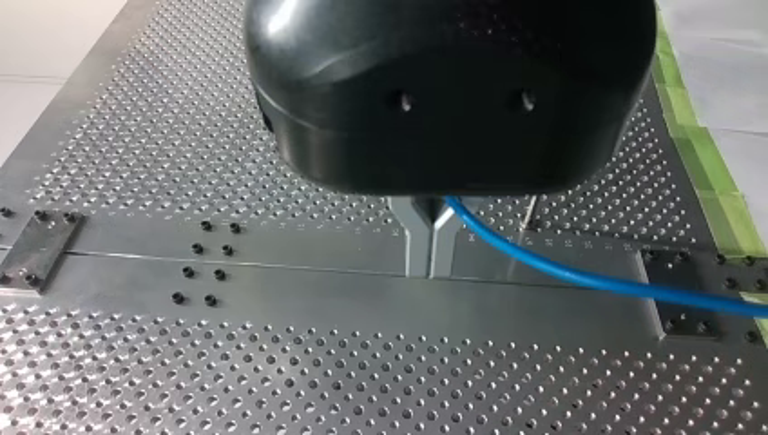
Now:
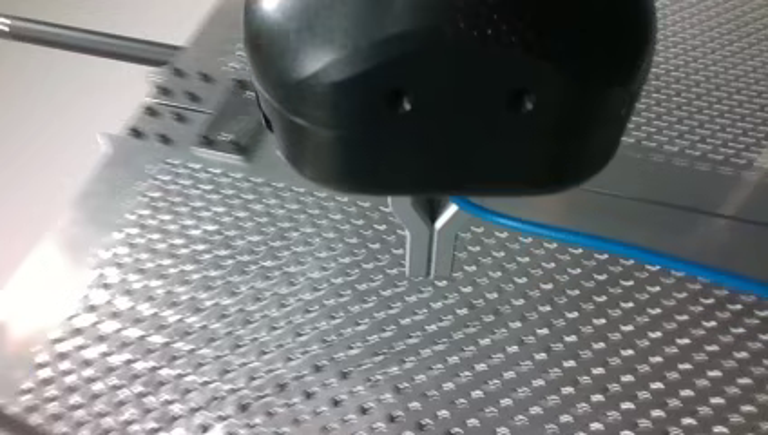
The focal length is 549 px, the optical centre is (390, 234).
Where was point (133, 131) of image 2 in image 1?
out of view
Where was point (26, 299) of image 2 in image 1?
out of view
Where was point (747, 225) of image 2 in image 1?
[505, 286]
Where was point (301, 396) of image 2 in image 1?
out of view
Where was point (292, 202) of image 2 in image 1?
[85, 329]
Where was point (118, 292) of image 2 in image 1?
out of view
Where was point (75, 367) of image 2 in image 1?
out of view
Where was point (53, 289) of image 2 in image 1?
out of view
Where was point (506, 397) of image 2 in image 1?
out of view
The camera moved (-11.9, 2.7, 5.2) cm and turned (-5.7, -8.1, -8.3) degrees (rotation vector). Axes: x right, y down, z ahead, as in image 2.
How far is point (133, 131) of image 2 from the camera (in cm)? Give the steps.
In image 1: out of view, so can't triangulate
Estimated depth ≈ 52.3 cm
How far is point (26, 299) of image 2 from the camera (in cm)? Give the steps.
In image 1: out of view, so can't triangulate
Estimated depth ≈ 42.5 cm
